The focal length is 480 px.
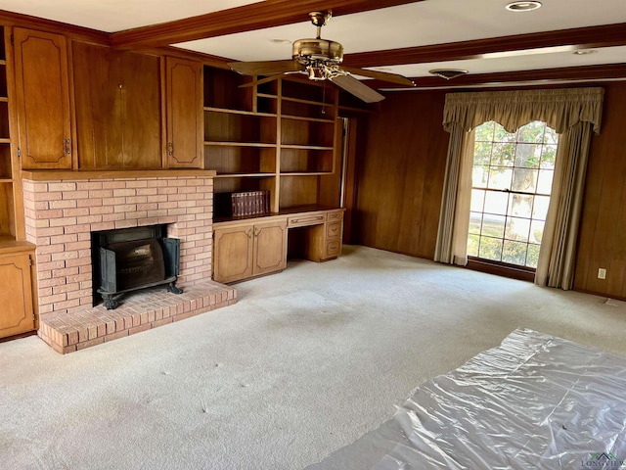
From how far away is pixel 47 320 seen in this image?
3.72m

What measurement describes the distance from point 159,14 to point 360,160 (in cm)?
459

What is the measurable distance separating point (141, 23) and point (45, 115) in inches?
40.3

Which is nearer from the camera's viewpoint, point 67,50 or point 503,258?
point 67,50

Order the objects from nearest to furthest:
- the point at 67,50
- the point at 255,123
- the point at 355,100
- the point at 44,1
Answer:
the point at 44,1 < the point at 67,50 < the point at 255,123 < the point at 355,100

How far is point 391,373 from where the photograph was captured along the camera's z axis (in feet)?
11.2

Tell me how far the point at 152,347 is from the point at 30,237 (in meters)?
1.27

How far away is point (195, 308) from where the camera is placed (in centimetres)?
436

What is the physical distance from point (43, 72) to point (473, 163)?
499 centimetres

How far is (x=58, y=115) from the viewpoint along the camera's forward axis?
3781 millimetres

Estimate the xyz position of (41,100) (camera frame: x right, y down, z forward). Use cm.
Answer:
(-207, -103, 368)

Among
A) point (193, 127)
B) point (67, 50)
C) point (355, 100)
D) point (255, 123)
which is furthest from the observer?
point (355, 100)

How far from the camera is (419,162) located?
6855 mm

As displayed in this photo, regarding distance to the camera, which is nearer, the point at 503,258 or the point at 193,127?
the point at 193,127

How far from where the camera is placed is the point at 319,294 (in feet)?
16.8

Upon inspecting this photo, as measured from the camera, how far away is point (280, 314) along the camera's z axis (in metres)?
4.46

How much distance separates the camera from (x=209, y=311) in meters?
4.47

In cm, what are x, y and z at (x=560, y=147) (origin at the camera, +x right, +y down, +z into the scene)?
(284, -100, 553)

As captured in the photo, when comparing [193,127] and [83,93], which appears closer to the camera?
[83,93]

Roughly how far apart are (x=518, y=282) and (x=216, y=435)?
452 cm

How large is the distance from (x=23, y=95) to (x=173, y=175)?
1326mm

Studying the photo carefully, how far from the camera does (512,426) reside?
2377mm

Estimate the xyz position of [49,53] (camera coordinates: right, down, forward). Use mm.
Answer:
(-2009, -1383, 3676)
